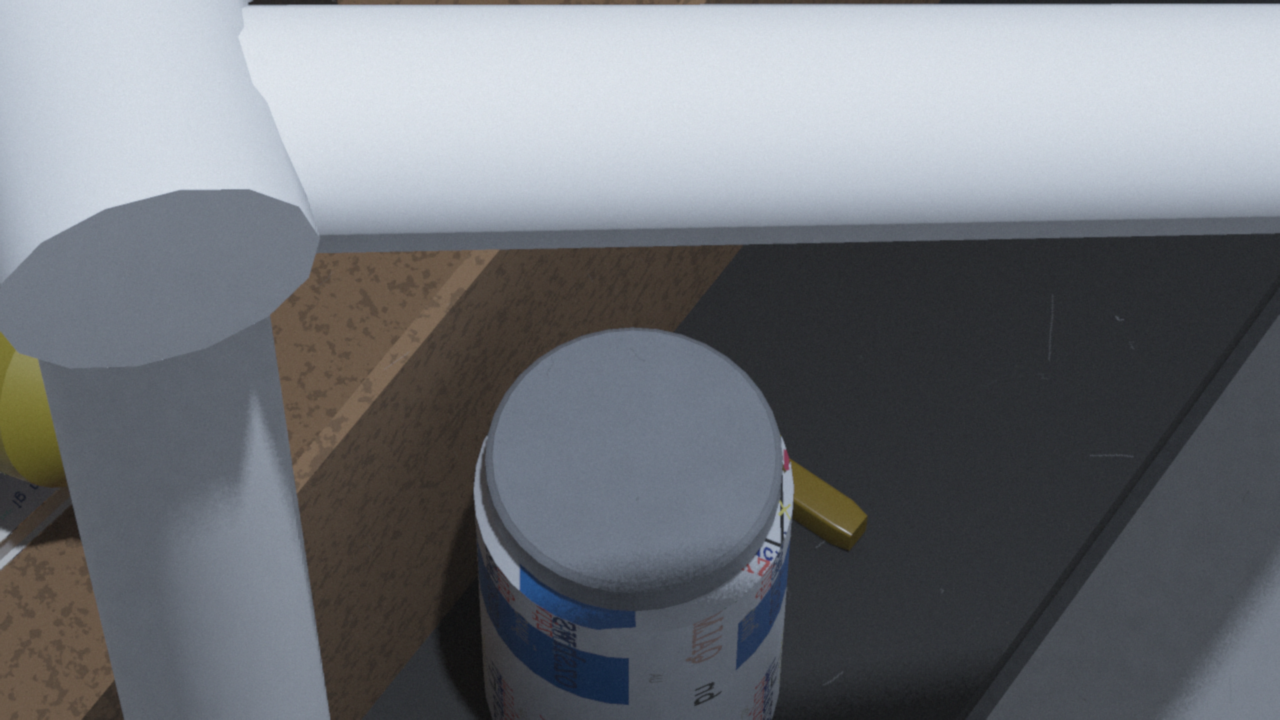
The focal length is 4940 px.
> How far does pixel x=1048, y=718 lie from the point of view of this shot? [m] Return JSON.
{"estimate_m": 2.23}
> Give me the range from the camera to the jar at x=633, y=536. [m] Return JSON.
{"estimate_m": 1.29}
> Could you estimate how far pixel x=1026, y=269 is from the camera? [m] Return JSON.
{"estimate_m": 1.49}
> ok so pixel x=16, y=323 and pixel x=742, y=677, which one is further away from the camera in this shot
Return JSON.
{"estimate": "pixel x=742, y=677"}
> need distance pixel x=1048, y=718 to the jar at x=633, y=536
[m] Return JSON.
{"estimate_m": 0.97}
